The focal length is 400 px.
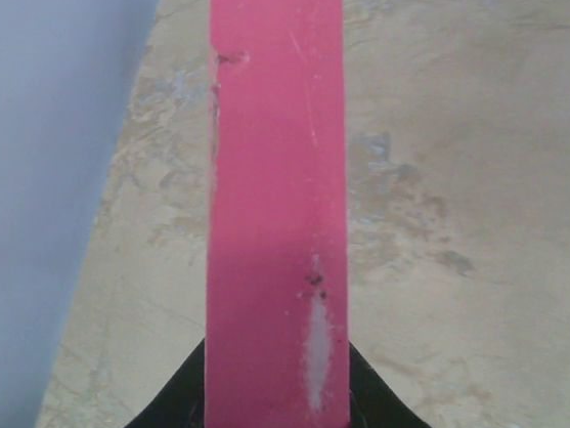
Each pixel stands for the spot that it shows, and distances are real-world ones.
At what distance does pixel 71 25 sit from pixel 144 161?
0.132 meters

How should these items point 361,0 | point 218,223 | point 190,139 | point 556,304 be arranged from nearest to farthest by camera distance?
point 218,223, point 556,304, point 361,0, point 190,139

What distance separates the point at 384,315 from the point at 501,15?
0.176 m

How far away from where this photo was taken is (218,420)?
0.063 meters

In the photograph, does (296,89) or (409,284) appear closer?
(296,89)

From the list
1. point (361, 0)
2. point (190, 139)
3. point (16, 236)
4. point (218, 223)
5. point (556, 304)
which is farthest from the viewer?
point (16, 236)

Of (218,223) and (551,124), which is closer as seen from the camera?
(218,223)

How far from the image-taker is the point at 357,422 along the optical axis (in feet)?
0.186

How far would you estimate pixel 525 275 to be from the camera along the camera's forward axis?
0.196m

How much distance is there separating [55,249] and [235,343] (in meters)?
0.344

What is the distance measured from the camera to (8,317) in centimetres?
32.4

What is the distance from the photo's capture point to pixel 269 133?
0.067 metres

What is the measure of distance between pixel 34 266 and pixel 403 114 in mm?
319

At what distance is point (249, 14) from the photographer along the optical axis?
0.069m

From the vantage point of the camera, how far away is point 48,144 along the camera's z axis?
0.323m

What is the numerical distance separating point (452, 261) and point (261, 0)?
17.9cm

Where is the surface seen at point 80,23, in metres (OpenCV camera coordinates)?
(-0.171, -0.160, 0.325)

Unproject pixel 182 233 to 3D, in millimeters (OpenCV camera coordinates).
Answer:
(-73, 14, 283)

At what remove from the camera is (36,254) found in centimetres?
33.4

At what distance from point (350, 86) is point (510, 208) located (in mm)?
115

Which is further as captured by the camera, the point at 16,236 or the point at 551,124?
the point at 16,236

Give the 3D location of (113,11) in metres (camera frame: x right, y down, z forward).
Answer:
(-0.154, -0.181, 0.348)

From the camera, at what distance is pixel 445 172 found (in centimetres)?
21.8
